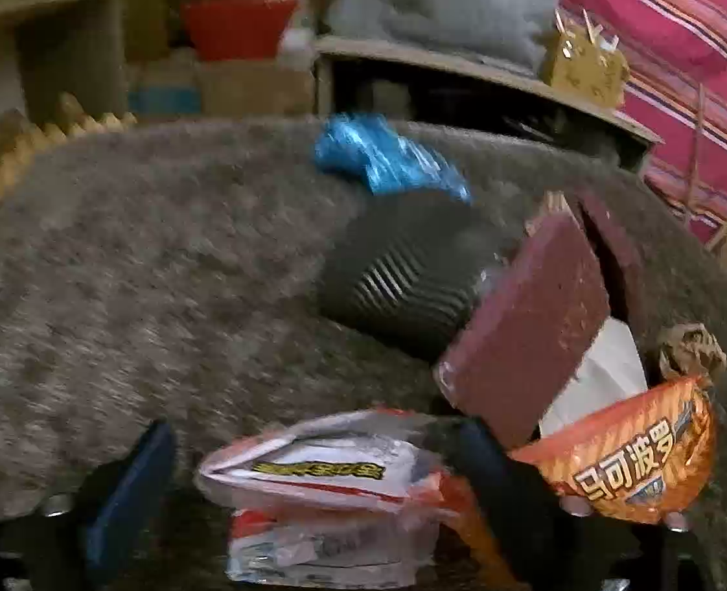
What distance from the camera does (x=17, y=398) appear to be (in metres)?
0.12

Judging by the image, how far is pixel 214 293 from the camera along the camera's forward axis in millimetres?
187

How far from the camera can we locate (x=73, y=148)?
299 millimetres

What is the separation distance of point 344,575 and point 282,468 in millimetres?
43

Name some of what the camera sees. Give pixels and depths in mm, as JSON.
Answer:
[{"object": "blue wrapper", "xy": [386, 159], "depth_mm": 265}, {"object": "grey fuzzy table", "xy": [87, 308], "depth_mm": 167}, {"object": "dark pouch", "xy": [399, 282], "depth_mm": 163}, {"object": "orange snack bag", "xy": [632, 463], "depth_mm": 119}]

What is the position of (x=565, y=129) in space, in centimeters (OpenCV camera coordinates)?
(52.0, -42.1, 86.2)

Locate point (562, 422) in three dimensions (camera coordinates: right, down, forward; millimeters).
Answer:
(85, 51, 147)

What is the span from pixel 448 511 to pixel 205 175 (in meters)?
0.27

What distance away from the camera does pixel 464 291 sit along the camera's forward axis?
150 mm

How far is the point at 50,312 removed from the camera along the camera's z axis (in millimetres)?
159

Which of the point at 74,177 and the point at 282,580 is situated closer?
the point at 282,580

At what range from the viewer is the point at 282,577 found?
0.316ft

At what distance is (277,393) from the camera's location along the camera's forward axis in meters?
0.15

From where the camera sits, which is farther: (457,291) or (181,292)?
(181,292)

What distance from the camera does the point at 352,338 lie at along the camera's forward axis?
0.591 ft

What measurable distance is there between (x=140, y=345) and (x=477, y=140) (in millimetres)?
383

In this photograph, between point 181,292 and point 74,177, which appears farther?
point 74,177

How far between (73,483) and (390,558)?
114 millimetres
